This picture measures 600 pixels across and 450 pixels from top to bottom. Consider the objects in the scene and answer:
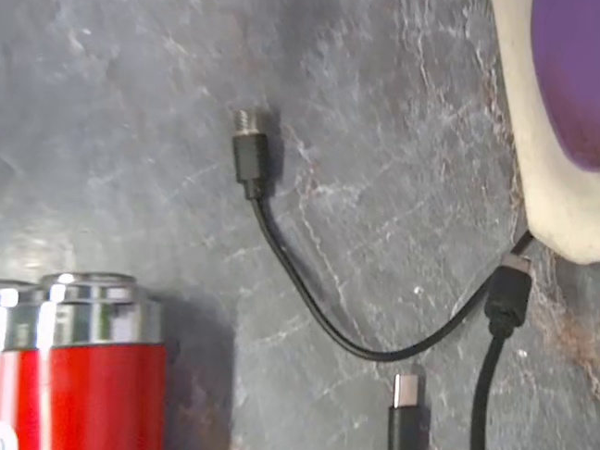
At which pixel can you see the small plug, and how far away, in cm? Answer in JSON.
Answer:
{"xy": [506, 293], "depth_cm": 17.2}

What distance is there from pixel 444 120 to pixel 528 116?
26 mm

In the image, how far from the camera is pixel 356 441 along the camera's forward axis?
0.558 ft

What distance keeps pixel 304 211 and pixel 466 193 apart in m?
0.05

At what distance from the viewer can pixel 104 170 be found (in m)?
0.20

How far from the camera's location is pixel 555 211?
0.17 metres

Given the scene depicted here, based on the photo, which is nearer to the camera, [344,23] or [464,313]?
[464,313]

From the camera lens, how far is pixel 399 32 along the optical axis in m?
0.20

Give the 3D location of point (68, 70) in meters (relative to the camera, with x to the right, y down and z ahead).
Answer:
(-0.064, -0.042, 0.206)

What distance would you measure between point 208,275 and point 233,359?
23mm

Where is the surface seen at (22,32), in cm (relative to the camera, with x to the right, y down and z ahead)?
(-7.7, -5.3, 21.0)

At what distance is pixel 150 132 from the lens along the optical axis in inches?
7.80

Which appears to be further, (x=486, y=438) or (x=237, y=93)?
(x=237, y=93)

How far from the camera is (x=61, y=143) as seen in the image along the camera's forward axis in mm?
200

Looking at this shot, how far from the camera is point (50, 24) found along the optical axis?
0.21m

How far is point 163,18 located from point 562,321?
0.15m

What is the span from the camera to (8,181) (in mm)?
200

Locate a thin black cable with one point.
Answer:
(478, 443)
